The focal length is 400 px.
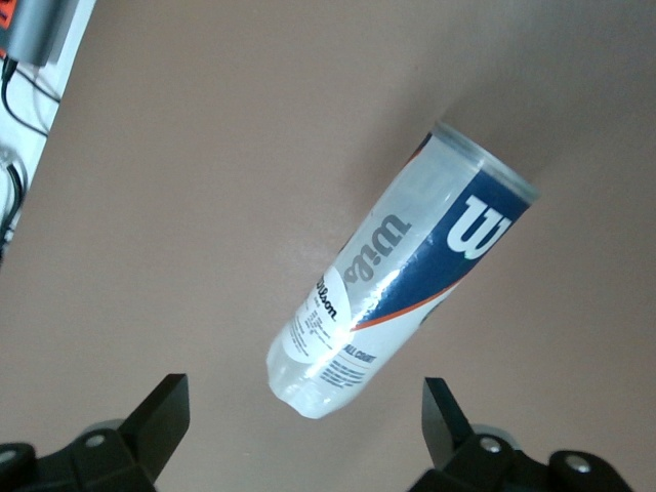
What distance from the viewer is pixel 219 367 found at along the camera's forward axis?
0.371 meters

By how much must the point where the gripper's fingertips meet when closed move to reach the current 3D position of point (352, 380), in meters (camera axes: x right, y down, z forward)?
(0.024, 0.025, 0.101)

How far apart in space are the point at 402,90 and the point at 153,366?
338 mm

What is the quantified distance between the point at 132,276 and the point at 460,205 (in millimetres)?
301

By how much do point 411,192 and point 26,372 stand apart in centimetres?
46.4

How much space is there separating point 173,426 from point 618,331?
300mm

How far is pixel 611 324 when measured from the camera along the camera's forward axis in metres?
0.284

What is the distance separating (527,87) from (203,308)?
1.009ft

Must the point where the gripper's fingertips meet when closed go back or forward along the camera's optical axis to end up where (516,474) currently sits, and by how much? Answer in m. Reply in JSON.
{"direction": "back", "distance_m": 0.066}

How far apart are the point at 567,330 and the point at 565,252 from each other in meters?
0.060

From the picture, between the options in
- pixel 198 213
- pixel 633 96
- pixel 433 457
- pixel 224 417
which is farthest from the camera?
pixel 224 417

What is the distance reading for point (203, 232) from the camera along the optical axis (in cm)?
33.9

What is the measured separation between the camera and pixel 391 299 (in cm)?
23.8

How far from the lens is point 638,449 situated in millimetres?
303

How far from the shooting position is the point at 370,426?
0.352 m

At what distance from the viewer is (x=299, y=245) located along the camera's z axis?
322 mm

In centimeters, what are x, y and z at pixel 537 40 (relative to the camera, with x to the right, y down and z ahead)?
(13.1, -13.3, 24.9)

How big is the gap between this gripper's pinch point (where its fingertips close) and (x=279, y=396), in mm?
127

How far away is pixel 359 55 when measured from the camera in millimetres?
275

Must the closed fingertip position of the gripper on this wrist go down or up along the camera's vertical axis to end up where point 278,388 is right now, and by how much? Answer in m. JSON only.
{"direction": "down", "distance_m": 0.036}

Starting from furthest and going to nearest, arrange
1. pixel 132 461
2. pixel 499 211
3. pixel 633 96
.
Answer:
pixel 633 96
pixel 499 211
pixel 132 461

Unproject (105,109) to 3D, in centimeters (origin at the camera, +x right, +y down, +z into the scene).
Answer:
(-19.0, -11.8, 33.0)

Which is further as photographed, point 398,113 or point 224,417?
point 224,417

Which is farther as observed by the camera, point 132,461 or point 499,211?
point 499,211

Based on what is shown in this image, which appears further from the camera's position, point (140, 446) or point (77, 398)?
point (77, 398)

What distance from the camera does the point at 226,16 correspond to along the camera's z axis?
0.289 m

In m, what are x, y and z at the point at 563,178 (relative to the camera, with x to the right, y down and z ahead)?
(0.157, -0.048, 0.266)
